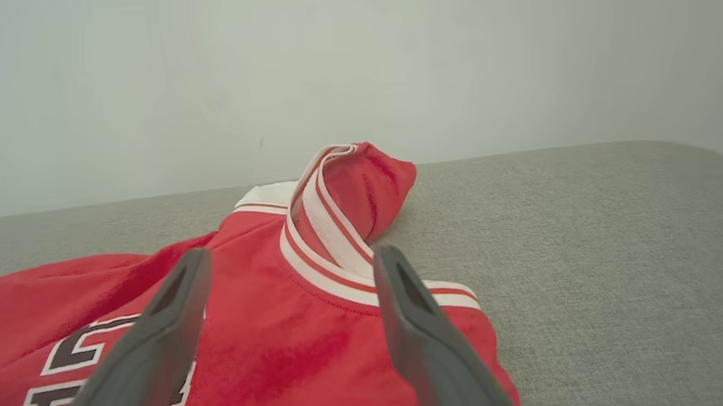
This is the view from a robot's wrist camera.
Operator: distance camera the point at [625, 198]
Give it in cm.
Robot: 34
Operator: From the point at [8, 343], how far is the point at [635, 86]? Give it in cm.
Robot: 71
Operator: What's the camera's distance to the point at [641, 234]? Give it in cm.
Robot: 29
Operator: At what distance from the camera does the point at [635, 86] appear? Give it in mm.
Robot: 584
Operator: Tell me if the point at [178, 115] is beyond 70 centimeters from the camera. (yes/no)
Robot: No
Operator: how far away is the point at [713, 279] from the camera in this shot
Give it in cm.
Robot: 25
